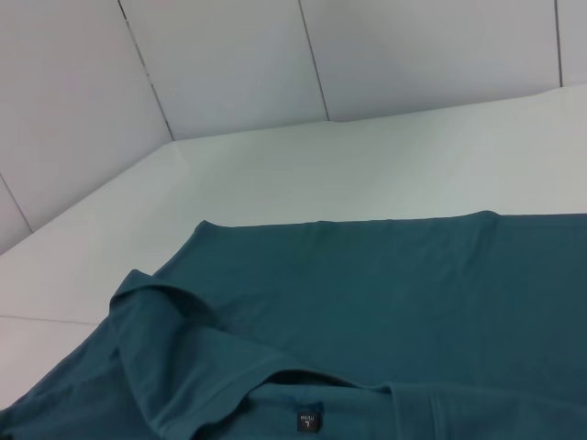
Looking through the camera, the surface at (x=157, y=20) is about 1.080 m away.
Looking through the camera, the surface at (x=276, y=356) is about 0.474 m away.
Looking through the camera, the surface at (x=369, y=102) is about 0.978 m away.
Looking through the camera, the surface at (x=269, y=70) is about 1.030 m away.
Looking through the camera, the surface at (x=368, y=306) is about 0.497 m away.
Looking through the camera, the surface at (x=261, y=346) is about 0.494 m away.
